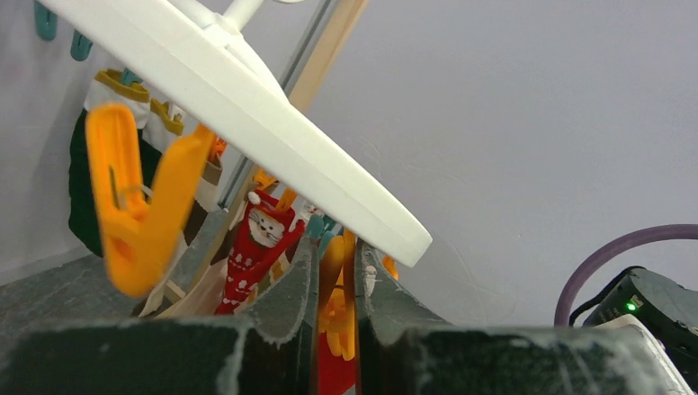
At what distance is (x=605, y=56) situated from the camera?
58.1 cm

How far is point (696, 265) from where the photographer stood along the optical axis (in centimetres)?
59.9

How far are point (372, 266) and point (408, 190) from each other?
653 millimetres

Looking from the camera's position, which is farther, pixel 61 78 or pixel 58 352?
pixel 61 78

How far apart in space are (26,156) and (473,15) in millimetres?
667

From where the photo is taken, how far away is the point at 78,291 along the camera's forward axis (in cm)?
56.5

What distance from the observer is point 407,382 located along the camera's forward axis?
3.1 cm

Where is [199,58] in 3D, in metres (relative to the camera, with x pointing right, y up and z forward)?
(-0.045, 0.042, 0.116)

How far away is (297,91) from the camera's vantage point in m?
0.454

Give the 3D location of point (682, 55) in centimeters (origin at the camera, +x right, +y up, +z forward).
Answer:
(46.8, 20.0, 54.7)

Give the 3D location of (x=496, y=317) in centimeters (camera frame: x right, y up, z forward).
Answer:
(28.0, -22.7, 73.8)

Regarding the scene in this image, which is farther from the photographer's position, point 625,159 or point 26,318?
point 625,159

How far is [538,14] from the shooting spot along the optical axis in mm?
603

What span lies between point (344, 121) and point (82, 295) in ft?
1.742

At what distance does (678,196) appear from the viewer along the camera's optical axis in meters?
0.586

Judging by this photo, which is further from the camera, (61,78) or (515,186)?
(515,186)

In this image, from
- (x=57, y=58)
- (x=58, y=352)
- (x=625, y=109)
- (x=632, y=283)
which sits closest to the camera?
(x=58, y=352)

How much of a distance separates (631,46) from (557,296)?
0.415 m

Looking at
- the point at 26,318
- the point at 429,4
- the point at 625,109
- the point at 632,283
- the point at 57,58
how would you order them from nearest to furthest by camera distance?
the point at 632,283 < the point at 57,58 < the point at 26,318 < the point at 625,109 < the point at 429,4

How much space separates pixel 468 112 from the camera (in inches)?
26.77

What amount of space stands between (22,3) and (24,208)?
267 millimetres

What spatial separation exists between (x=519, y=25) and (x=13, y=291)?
0.835m

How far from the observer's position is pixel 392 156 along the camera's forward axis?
2.474 ft
